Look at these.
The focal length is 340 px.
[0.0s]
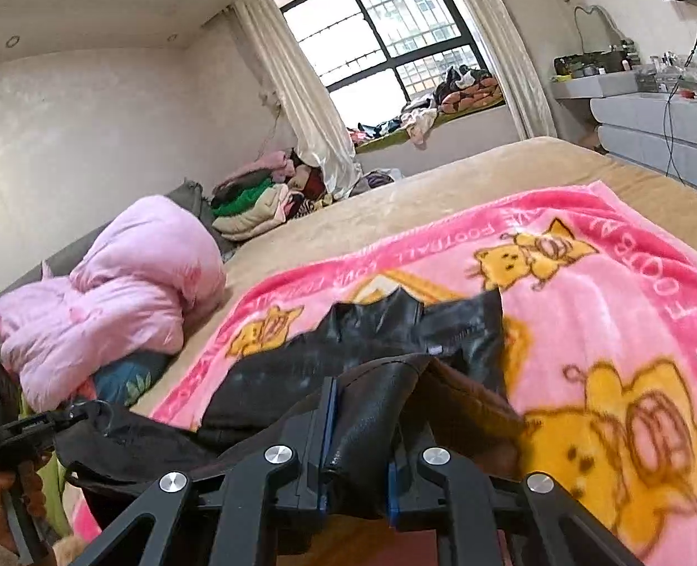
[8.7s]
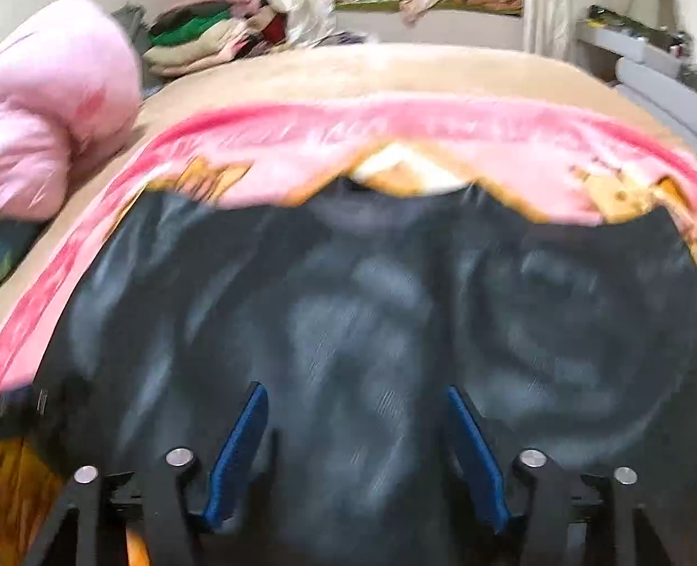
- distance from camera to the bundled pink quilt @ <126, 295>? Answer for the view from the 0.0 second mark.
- About 811 millimetres.
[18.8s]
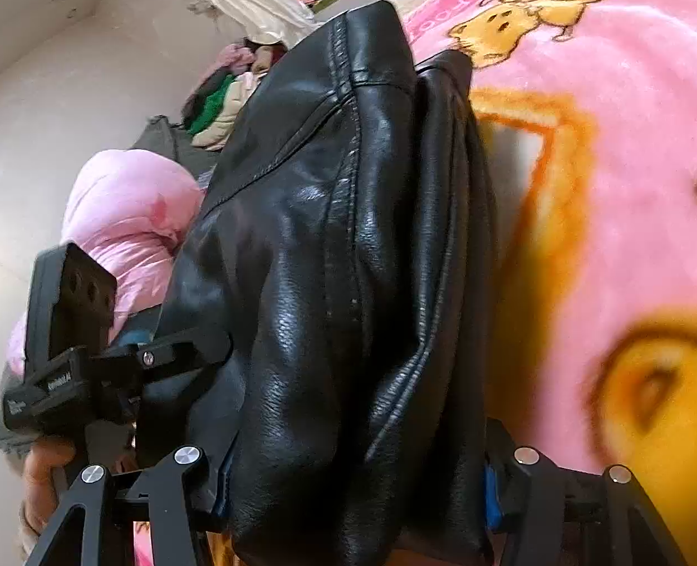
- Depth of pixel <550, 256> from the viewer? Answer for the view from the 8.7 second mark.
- Its depth is about 170 millimetres.
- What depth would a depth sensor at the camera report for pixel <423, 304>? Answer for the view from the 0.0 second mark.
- Approximately 544 millimetres.
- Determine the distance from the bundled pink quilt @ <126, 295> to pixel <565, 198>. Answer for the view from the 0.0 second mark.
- Somewhere around 1112 millimetres.
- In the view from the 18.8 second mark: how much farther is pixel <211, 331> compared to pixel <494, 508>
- 86 millimetres farther.
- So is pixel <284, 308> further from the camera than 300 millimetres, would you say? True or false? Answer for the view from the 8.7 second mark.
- false
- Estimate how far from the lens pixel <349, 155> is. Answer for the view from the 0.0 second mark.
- 2789 millimetres or so.
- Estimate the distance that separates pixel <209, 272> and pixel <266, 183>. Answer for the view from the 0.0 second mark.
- Around 1379 millimetres.
